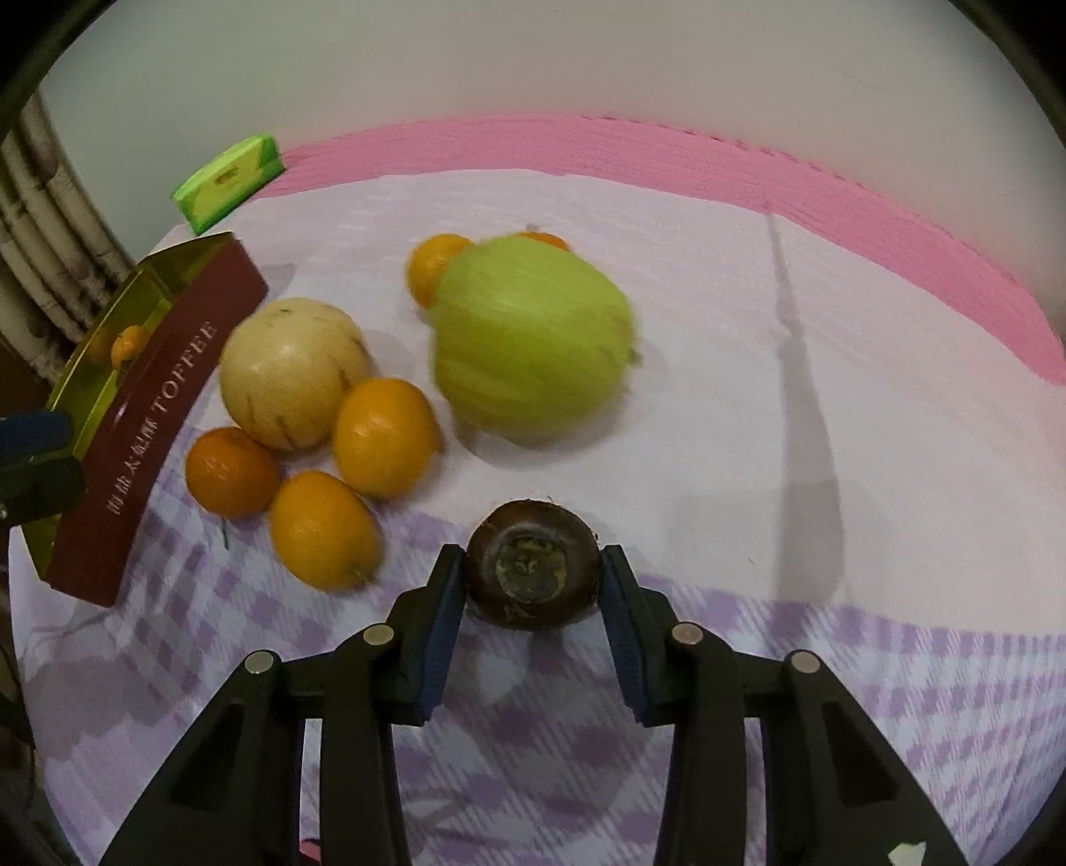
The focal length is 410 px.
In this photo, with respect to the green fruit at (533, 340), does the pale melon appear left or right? left
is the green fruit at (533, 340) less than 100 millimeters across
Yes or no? Yes
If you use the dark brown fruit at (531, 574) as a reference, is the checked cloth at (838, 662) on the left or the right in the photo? right
